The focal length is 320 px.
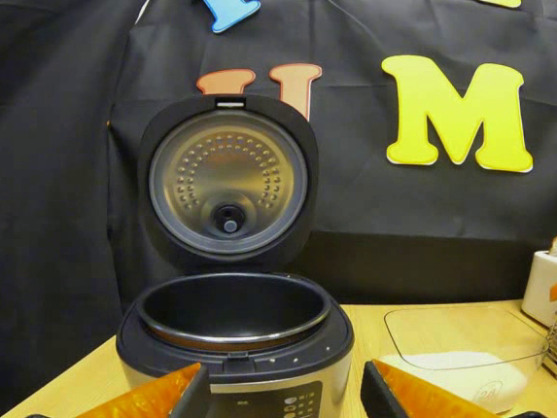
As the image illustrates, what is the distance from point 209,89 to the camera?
664 millimetres

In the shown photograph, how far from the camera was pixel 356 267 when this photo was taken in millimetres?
592

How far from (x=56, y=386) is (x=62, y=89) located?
0.738m

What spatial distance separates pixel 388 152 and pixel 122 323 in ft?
1.751

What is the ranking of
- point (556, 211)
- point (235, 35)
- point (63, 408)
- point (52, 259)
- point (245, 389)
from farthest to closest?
point (235, 35)
point (52, 259)
point (556, 211)
point (63, 408)
point (245, 389)

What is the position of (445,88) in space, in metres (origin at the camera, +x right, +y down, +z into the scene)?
(0.323, -0.282, 0.504)

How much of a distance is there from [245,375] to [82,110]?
2.609 ft

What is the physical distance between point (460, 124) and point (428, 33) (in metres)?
0.259

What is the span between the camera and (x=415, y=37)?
523mm

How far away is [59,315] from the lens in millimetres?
577

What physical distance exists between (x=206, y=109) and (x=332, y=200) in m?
0.346

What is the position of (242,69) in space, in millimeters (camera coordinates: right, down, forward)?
(-86, -373, 652)

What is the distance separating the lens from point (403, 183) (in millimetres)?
549

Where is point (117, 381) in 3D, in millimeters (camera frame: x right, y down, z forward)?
(-214, 243, 297)

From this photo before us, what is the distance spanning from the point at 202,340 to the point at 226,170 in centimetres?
22.5

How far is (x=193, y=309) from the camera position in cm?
31.3

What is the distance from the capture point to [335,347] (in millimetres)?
200

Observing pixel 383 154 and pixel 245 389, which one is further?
pixel 383 154

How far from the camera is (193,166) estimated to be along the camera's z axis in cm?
34.2

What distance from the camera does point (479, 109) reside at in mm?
480

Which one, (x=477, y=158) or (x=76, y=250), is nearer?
(x=477, y=158)

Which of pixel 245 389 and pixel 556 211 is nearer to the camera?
pixel 245 389

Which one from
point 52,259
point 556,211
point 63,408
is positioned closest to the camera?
point 63,408
